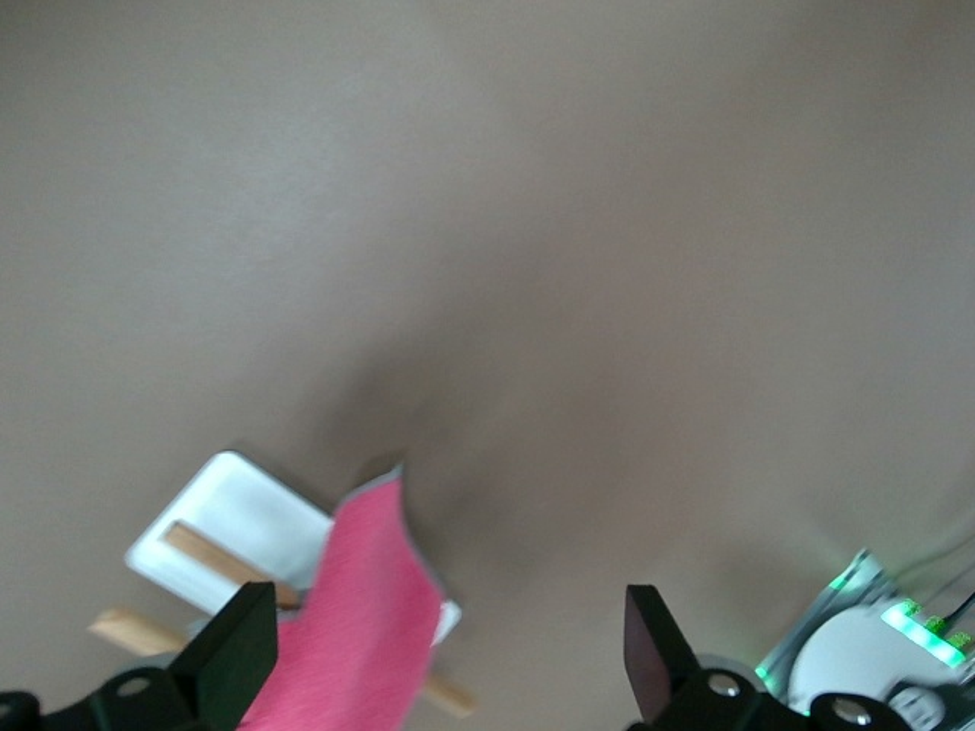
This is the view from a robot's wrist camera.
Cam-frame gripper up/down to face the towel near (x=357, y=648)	Down.
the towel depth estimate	35.6 centimetres.
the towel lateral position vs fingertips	7.2 centimetres left.
